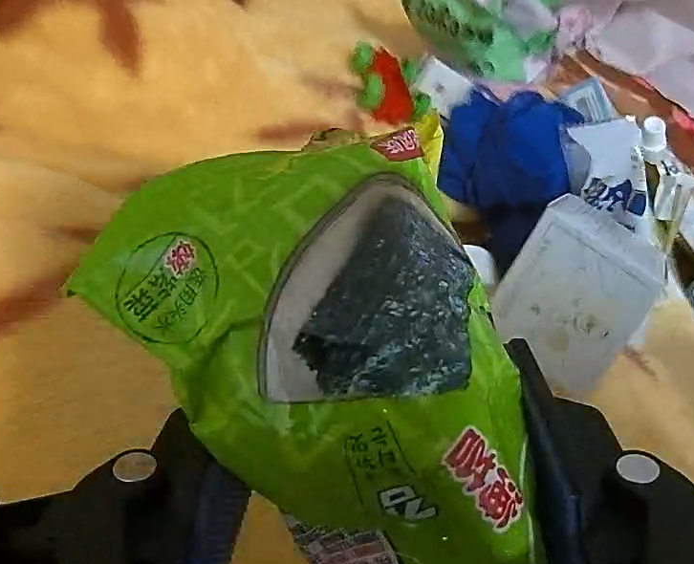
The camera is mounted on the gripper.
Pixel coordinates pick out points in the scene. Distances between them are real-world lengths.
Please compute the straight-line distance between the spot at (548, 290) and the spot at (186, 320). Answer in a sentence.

The Euclidean distance from the spot at (548, 290) to the spot at (186, 320) measures 18 centimeters.

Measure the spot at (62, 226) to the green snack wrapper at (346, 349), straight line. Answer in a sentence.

The green snack wrapper at (346, 349) lies at a distance from the spot at (62, 226) of about 15 centimeters.

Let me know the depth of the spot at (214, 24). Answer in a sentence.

The z-distance from the camera to the spot at (214, 24) is 31 centimeters.

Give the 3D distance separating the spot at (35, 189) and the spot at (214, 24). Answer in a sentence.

From the spot at (35, 189) to the spot at (214, 24) it is 16 centimeters.

